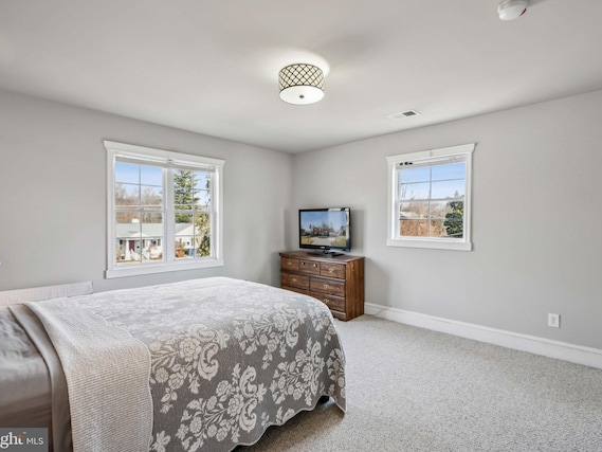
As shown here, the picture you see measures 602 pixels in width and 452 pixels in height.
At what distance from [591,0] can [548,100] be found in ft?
5.10

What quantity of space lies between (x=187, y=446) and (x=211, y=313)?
2.20 feet

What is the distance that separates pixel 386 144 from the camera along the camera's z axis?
166 inches

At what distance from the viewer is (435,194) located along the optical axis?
12.7 ft

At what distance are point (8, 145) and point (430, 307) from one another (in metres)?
4.65

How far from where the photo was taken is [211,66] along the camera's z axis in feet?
7.89

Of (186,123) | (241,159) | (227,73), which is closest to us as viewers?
(227,73)

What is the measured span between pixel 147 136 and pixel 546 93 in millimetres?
4187

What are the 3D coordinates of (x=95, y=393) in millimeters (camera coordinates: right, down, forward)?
(-804, 657, 1263)

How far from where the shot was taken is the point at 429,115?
3439 mm

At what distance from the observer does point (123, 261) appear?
145 inches

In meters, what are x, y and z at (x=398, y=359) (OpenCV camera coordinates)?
(0.94, 1.28, 2.97)

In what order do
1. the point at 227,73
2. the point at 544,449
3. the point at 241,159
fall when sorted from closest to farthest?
the point at 544,449 → the point at 227,73 → the point at 241,159

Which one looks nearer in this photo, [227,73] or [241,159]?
[227,73]

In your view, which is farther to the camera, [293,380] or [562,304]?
[562,304]

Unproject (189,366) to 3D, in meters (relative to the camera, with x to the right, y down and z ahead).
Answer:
(-0.54, 0.69, 1.55)

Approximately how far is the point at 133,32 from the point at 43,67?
3.40ft

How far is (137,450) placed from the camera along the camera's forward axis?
132 centimetres

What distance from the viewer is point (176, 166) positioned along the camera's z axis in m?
4.09

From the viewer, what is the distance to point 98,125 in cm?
342

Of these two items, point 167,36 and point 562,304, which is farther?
point 562,304

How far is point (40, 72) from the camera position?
255 centimetres

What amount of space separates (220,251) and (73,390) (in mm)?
3255
